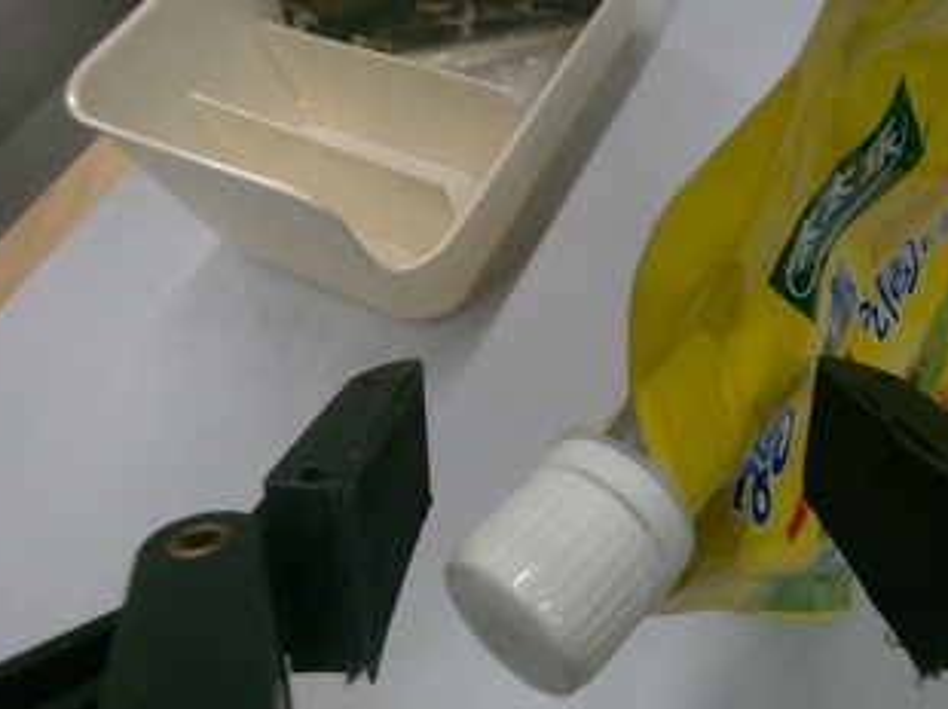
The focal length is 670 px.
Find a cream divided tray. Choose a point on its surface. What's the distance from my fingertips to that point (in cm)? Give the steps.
Where the fingertips would meet: at (607, 410), depth ~ 11.4 cm
Cream divided tray: at (365, 184), depth ~ 26.0 cm
Forward = object depth - fingertip depth = 26.0 - 11.4 = 14.6 cm
Right of the fingertips ~ -8.2 cm
Down from the fingertips ~ -7.9 cm
Distance = sqrt(forward**2 + right**2 + down**2) = sqrt(14.6**2 + (-8.2)**2 + (-7.9)**2) = 18.5 cm
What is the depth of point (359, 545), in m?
0.072
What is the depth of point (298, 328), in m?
0.289
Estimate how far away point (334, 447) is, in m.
0.076
